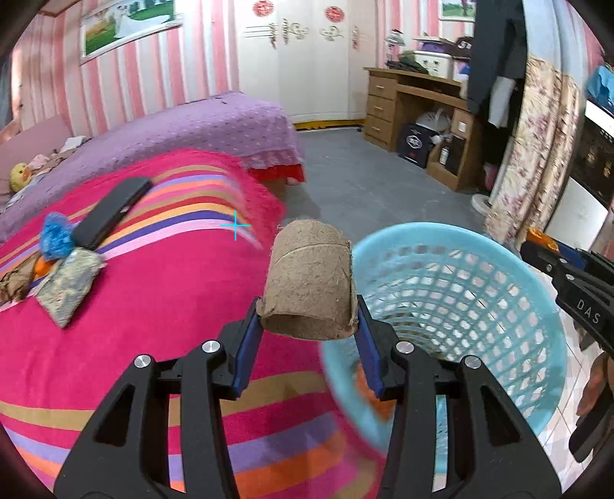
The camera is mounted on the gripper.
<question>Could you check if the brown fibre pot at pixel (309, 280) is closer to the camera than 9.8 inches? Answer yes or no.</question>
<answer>yes</answer>
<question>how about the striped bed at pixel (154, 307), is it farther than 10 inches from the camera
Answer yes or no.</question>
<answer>no</answer>
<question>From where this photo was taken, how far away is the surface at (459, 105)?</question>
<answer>40.8 inches</answer>
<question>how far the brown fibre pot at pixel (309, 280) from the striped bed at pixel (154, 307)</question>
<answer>5.3 inches</answer>
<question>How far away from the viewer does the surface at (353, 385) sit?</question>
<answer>4.6 inches</answer>
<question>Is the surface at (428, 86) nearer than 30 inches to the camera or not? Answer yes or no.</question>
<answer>no</answer>
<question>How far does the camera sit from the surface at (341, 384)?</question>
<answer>4.7 inches</answer>
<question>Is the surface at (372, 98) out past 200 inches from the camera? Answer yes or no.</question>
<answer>no</answer>
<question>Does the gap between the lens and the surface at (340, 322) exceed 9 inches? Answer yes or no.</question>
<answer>no</answer>
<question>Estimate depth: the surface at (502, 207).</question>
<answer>31.2 inches</answer>
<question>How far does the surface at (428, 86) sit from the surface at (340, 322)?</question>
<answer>74.2 inches</answer>
